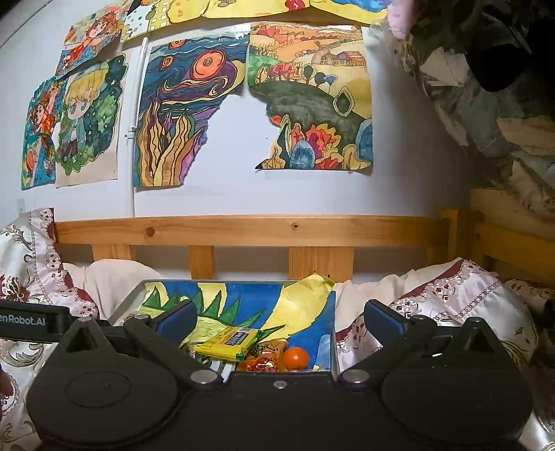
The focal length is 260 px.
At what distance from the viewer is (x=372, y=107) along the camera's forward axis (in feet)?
1.548

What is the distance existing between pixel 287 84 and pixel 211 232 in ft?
1.104

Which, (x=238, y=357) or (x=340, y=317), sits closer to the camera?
(x=238, y=357)

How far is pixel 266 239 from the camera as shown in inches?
18.08

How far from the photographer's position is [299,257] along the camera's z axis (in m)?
0.463

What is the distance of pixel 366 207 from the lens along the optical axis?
512 millimetres

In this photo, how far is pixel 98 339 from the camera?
62mm

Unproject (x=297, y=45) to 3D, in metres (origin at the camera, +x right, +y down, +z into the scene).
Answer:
(0.036, -0.426, 0.454)

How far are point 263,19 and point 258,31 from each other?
39mm

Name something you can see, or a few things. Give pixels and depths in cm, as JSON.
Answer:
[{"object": "orange wrapper", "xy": [265, 354], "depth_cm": 29.8}]

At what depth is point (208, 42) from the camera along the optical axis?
45.7cm

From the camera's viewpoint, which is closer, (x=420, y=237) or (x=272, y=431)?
(x=272, y=431)

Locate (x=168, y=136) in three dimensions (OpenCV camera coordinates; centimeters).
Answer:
(-24.8, -22.6, 50.0)

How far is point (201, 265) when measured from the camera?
1.560ft

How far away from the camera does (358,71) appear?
45.7cm

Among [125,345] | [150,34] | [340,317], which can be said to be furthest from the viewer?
[150,34]

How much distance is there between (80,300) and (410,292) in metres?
0.548

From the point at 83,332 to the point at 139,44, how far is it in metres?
0.729
